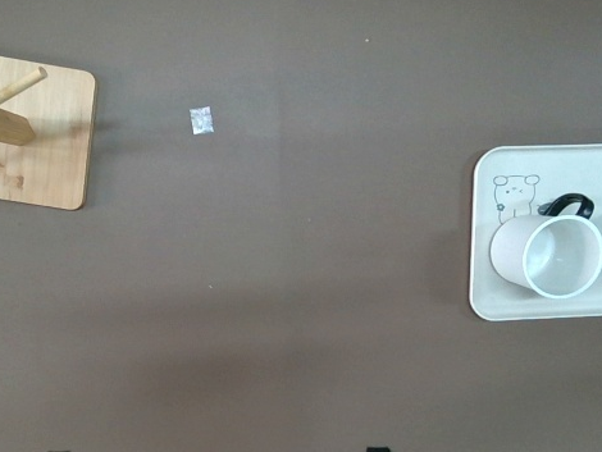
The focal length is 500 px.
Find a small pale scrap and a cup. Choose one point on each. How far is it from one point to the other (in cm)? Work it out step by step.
Small pale scrap: pixel (200, 117), depth ≈ 58.7 cm
Cup: pixel (547, 251), depth ≈ 63.5 cm
Difference in the image plane ≈ 46.9 cm
Depth difference = 63.5 − 58.7 = 4.8 cm
Distance = √(difference in the image plane² + depth difference²) = √(46.9² + 4.8²) = 47.1 cm
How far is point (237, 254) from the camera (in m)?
0.615
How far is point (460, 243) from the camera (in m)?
0.629
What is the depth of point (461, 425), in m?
0.670
